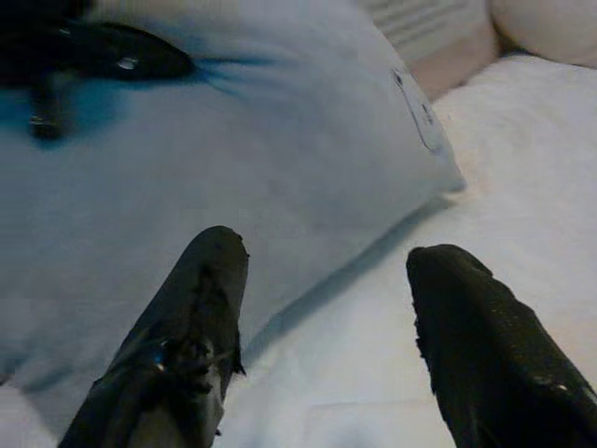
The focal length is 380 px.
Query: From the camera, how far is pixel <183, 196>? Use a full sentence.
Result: The range from the camera to pixel <183, 196> is 216 mm.
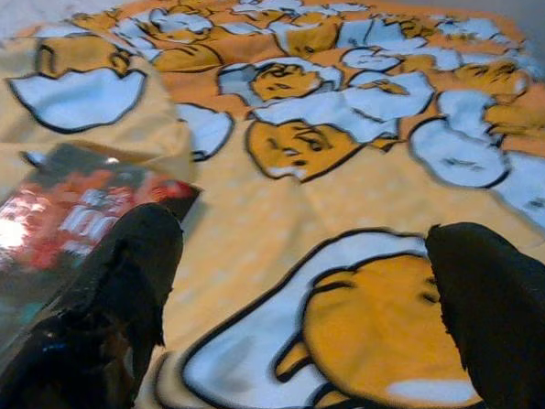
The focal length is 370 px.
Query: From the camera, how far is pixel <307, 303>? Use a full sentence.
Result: The range from the camera to pixel <307, 303> is 244 mm.
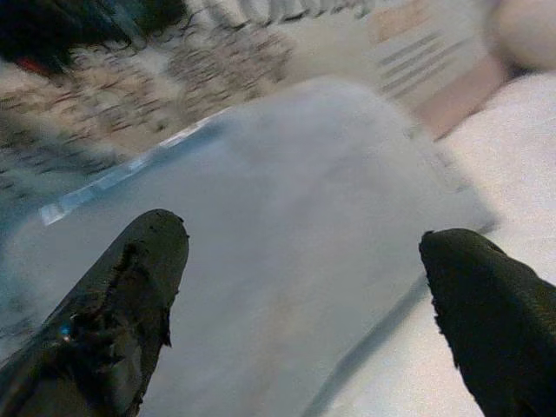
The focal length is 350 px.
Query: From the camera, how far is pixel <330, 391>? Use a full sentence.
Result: The range from the camera to pixel <330, 391> is 262 mm.
